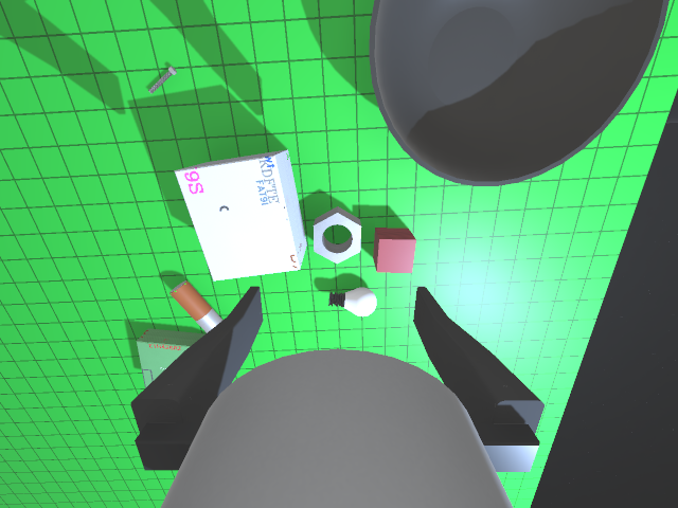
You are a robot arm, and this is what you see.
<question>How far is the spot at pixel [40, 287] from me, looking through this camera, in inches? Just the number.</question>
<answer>11</answer>
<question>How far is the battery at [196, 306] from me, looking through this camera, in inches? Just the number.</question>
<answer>11</answer>
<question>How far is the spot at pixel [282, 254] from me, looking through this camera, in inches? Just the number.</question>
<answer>8</answer>
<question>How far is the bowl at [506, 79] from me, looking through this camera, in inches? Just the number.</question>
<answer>8</answer>
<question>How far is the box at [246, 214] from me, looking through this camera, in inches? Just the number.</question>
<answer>8</answer>
